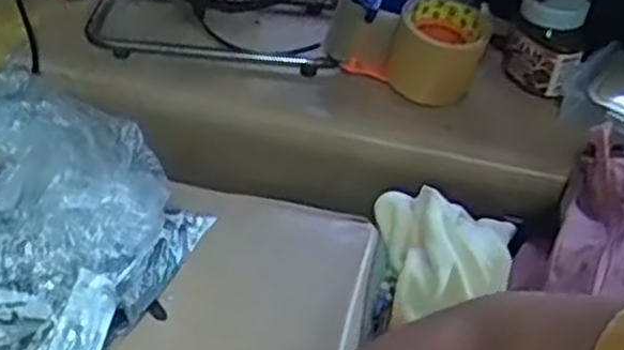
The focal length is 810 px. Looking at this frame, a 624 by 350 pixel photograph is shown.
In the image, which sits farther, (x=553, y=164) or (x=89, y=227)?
(x=553, y=164)

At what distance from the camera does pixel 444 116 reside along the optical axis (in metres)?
0.817

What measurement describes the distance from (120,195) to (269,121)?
12.77 inches

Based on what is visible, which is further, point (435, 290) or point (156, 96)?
point (156, 96)

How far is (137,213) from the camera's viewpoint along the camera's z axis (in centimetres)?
52.0

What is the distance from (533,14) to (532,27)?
0.014 meters

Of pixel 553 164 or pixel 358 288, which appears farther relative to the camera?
pixel 553 164

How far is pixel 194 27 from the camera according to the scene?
2.953ft

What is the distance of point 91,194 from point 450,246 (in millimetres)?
280

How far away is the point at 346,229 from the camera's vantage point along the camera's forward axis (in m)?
0.671

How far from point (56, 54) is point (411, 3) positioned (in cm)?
38.1

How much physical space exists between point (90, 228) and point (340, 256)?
23.2cm

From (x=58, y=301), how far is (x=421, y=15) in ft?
1.678

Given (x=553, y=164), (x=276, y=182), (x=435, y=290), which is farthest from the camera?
(x=276, y=182)

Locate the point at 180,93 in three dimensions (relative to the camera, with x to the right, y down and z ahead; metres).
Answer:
(-0.135, -0.083, 0.827)

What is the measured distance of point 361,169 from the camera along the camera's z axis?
83.4 centimetres

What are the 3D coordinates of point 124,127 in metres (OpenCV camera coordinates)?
(-0.138, -0.035, 0.595)

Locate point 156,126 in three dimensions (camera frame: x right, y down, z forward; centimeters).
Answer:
(-16.5, -5.1, 85.7)

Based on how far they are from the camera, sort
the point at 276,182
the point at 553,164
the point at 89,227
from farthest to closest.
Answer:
1. the point at 276,182
2. the point at 553,164
3. the point at 89,227

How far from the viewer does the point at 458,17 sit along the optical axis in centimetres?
85.5

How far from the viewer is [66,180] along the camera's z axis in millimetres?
522

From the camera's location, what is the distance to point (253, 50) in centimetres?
89.2

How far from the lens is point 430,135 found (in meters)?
0.798
